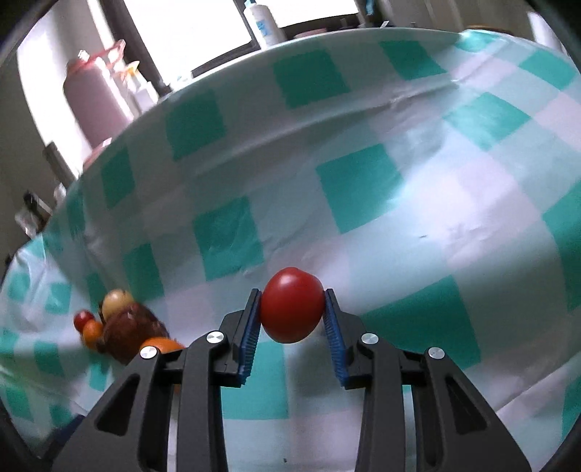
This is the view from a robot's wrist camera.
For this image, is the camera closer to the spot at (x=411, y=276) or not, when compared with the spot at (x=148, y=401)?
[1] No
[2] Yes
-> [1] No
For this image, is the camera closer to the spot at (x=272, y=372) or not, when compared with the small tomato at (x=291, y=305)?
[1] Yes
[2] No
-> [2] No
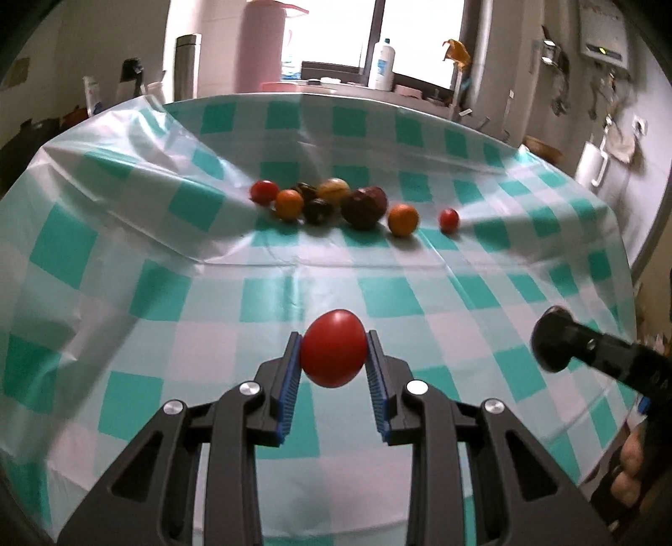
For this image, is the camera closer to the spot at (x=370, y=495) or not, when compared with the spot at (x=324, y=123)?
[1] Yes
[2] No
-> [1] Yes
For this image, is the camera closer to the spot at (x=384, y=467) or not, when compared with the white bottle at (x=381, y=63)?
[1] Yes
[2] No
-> [1] Yes
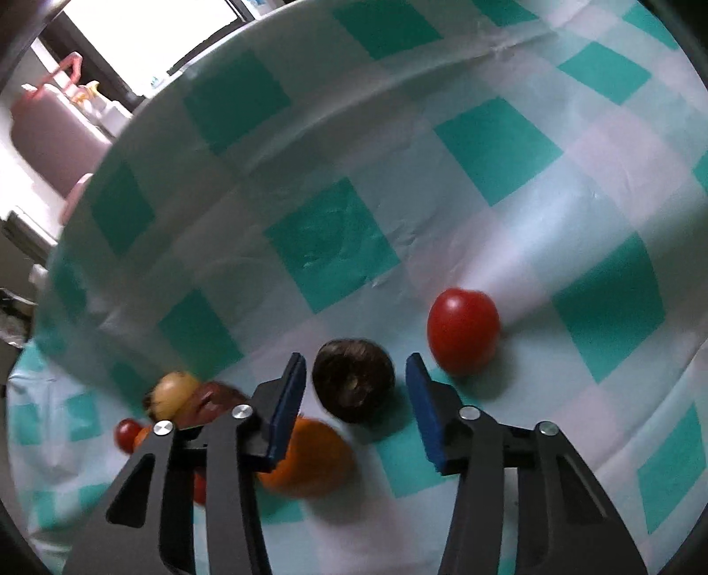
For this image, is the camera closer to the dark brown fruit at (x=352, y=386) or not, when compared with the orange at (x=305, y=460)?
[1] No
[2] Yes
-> [1] No
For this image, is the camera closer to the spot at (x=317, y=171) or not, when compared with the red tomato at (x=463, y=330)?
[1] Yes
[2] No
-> [2] No
